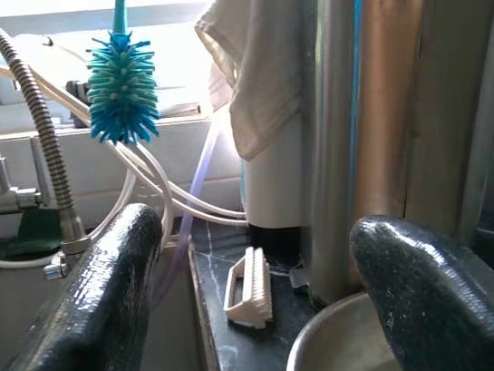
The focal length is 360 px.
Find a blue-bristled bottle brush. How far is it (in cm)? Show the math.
Pixel: (122, 83)
Edge pixels: (91, 74), (154, 69)
Apparent span = sqrt((154 - 91)**2 + (74 - 69)**2) = 63 px
True span ~ 5.0 cm
Depth = focal length * true span / apparent span = 360 * 5.0 / 63 = 28.6 cm
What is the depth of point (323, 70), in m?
0.221
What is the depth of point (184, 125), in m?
0.440
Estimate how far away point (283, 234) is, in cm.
37.0
